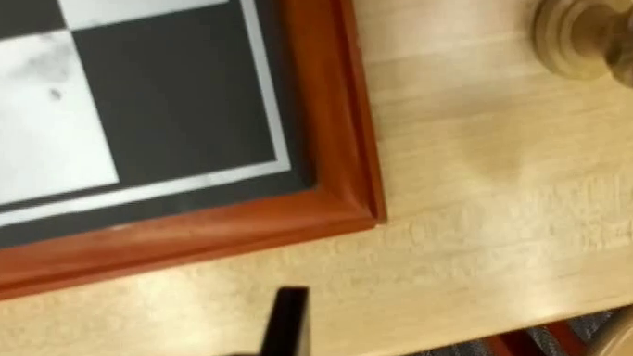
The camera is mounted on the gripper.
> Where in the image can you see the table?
(614, 211)
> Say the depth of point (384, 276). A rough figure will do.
~9 inches
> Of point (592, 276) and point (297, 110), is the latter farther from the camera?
no
